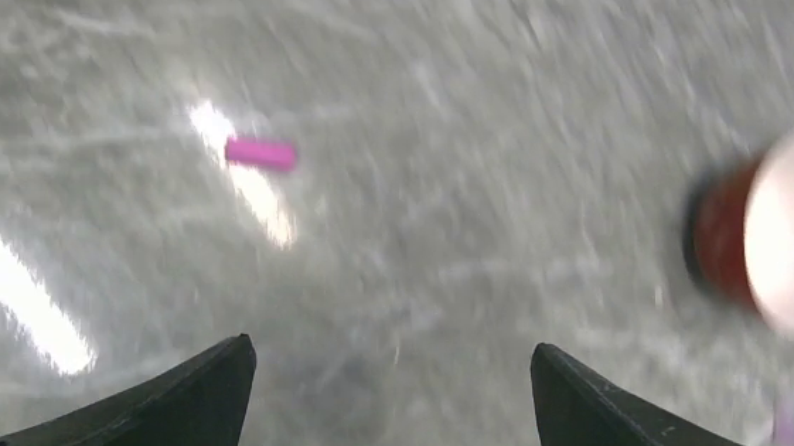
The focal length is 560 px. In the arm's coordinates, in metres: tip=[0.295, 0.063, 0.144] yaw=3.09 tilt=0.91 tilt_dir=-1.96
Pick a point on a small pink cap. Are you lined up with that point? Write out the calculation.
Small pink cap: pixel (244, 150)
Where the gripper would land if lowered vertically: (295, 312)
Error right in the picture ≈ -0.025 m
Error up in the picture ≈ 0.076 m
Picture right, in the arm's axes = (cos(yaw), sin(yaw)) = (cos(3.09), sin(3.09)) = (-0.999, 0.052)
Picture up, in the arm's axes = (-sin(yaw), cos(yaw)) = (-0.052, -0.999)
Move = error right · picture right + error up · picture up = -0.025 · (-0.999, 0.052) + 0.076 · (-0.052, -0.999) = (0.021, -0.077) m
Target = tip + move = (0.295, 0.063) + (0.021, -0.077) = (0.316, -0.014) m
Distance to move = √(0.021² + (-0.077)²) = 0.080 m
Lined up (within 0.02 m)? 0.080 ≥ 0.02, so no
